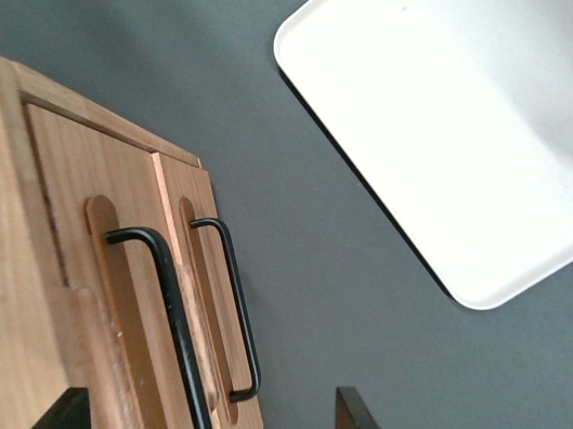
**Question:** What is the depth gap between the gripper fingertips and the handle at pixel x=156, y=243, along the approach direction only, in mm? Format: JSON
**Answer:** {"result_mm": 78}

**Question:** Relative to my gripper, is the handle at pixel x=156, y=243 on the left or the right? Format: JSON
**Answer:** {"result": "left"}

